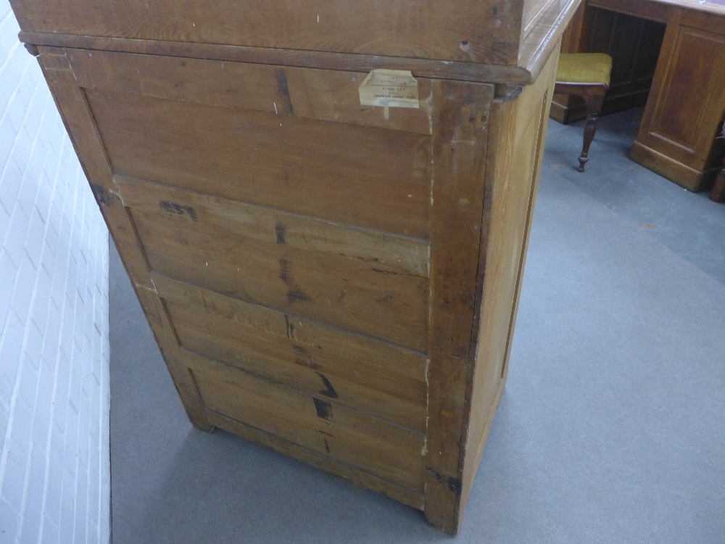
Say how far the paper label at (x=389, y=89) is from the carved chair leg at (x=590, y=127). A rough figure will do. About 218 centimetres apart.
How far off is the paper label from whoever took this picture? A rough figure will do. Depth: 134 centimetres.
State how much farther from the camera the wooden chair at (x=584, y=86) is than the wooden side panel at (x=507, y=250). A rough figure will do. Roughly 148 centimetres farther from the camera.
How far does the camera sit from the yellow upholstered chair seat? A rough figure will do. That's 327 centimetres.
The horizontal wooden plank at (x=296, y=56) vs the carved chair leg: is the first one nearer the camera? yes
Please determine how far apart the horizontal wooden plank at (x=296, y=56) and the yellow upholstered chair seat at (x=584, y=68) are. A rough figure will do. It comes to 227 centimetres.
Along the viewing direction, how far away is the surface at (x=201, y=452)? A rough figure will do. About 222 centimetres from the camera.
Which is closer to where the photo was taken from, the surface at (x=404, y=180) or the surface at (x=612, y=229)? Going with the surface at (x=404, y=180).
